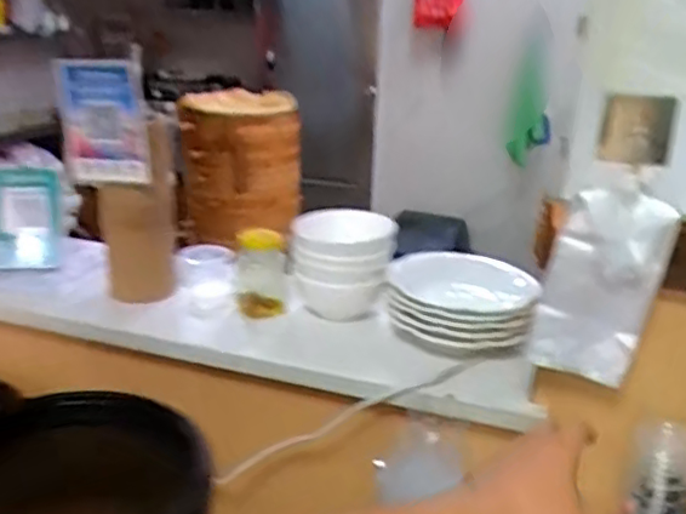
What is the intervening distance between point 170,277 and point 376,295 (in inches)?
13.73

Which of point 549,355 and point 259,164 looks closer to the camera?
point 549,355

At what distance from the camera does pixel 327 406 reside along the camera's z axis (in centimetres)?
88.0

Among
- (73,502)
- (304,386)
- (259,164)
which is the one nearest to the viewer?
(73,502)

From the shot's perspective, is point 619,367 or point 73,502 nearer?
point 73,502

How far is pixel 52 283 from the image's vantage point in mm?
1035

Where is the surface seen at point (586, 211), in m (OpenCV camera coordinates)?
(0.236, -0.044, 0.683)

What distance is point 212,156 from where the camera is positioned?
2.380 m

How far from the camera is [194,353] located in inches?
34.88

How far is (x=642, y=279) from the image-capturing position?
68.0 cm

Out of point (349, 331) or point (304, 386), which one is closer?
point (304, 386)

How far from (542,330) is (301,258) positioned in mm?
332

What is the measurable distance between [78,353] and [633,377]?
27.77 inches

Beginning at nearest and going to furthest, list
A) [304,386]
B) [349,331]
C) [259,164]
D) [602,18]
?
[602,18] < [304,386] < [349,331] < [259,164]

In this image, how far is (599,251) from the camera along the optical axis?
68.7cm

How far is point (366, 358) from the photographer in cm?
97.7

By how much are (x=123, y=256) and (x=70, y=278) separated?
0.283 ft

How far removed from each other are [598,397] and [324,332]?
0.374 meters

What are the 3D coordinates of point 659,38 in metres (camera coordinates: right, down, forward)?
(0.296, -0.205, 0.657)

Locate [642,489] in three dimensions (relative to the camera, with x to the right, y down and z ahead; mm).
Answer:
(291, 225, 681)

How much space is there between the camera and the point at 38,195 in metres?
1.110

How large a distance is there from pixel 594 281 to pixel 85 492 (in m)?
0.517

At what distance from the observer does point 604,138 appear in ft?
2.212
